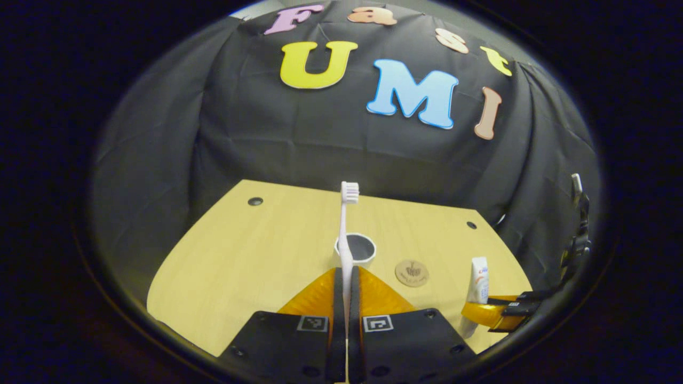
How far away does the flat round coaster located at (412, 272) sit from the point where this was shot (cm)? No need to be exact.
36 centimetres or so.
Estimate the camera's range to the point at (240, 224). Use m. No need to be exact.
Around 0.44 metres.
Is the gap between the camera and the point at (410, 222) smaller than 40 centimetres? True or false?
false
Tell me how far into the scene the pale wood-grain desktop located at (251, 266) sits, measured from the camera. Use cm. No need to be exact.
It's 31 centimetres away.
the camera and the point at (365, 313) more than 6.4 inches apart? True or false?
false
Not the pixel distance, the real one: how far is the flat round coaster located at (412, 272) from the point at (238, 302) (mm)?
The distance is about 402 millimetres.
